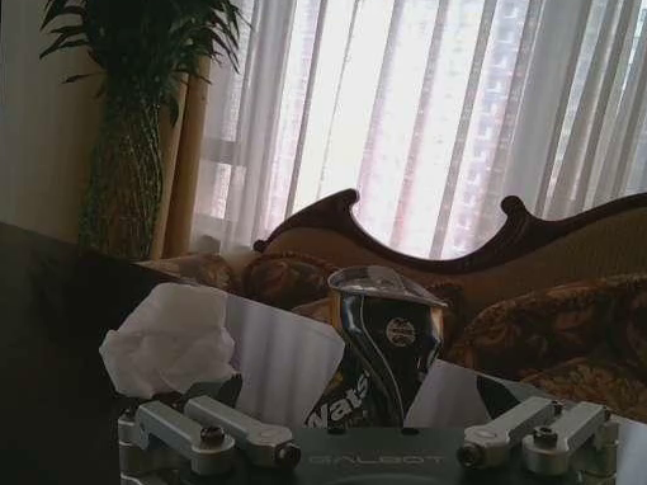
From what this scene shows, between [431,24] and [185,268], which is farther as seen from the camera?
[431,24]

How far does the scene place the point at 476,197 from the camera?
2.151 m

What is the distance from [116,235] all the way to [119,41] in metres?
0.757

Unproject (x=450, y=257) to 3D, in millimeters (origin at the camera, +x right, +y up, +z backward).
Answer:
(564, -65, -2179)

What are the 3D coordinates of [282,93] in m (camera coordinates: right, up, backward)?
(-0.203, 0.743, -2.532)

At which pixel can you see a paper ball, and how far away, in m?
(169, 338), 0.278 m

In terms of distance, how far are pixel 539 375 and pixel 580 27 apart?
1.498m

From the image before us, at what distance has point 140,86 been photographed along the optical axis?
197.3cm

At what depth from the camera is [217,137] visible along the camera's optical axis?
9.051ft

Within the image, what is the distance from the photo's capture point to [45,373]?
0.303 m

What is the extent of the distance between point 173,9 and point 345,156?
95.6 centimetres

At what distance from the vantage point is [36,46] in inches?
94.73

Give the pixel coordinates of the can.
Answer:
(385, 335)

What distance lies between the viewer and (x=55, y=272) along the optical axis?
50.4 cm

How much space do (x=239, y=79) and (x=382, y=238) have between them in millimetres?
1146

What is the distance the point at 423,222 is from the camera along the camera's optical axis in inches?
88.91

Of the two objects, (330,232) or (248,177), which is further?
(248,177)

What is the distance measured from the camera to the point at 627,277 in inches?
47.96
